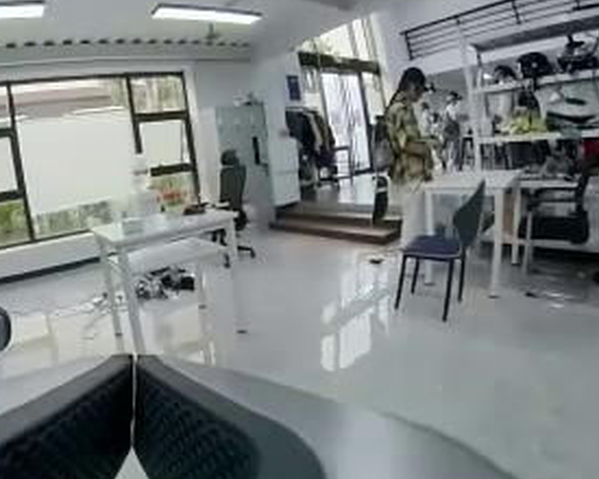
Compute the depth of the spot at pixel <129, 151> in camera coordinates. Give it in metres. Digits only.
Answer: 4.04
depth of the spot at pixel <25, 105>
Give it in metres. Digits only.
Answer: 2.88
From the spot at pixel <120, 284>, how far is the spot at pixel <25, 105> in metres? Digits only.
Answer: 2.69
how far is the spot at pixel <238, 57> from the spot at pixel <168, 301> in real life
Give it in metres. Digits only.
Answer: 4.01
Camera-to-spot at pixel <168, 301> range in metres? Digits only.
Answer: 2.62
